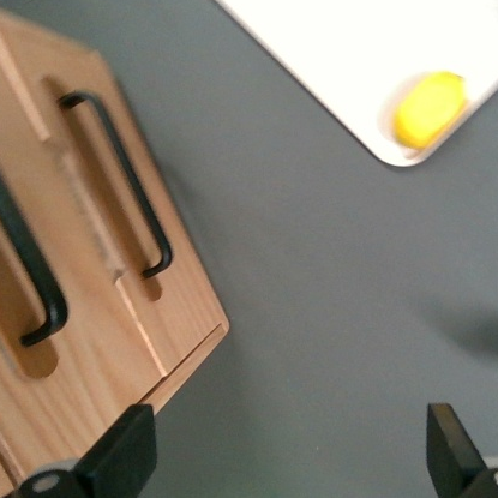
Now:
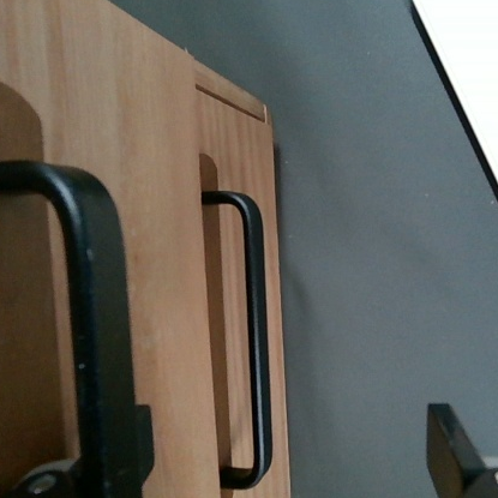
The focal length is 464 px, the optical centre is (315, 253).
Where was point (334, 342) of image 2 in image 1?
[209, 196]
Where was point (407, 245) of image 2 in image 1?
[226, 106]
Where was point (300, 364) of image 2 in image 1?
[194, 222]
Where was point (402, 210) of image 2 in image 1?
[213, 84]
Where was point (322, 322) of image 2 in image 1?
[195, 186]
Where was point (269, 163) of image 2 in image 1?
[108, 85]
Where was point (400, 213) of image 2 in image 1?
[213, 86]
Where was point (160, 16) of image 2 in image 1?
out of view
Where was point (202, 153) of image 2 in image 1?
[45, 74]
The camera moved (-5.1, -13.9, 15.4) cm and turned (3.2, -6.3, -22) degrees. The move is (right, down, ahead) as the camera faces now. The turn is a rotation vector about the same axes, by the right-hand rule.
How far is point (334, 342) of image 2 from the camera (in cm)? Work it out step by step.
Match in image 1: (209, 196)
Lens distortion: small
Without the rotation = (209, 196) rotated by (-3.2, 6.3, 22) degrees = (284, 197)
Shift in y = 197 - 342 = -145 px
Pixels from centre = 197 - 253 = -56 px
Depth = (focal length * move down - pixels from centre * move ahead) / shift = (464 * (-13.9) - (-56) * 15.4) / (-145) = (-6449.6 - (-862.4)) / (-145) = -5587.2 / (-145) = 38.5 cm
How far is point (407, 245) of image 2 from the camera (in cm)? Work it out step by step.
Match in image 1: (226, 106)
Lens distortion: small
Without the rotation = (226, 106) rotated by (-3.2, 6.3, 22) degrees = (333, 122)
Shift in y = 122 - 245 = -123 px
Pixels from centre = 122 - 253 = -131 px
Depth = (focal length * move down - pixels from centre * move ahead) / shift = (464 * (-13.9) - (-131) * 15.4) / (-123) = (-6449.6 - (-2017.4)) / (-123) = -4432.2 / (-123) = 36.0 cm
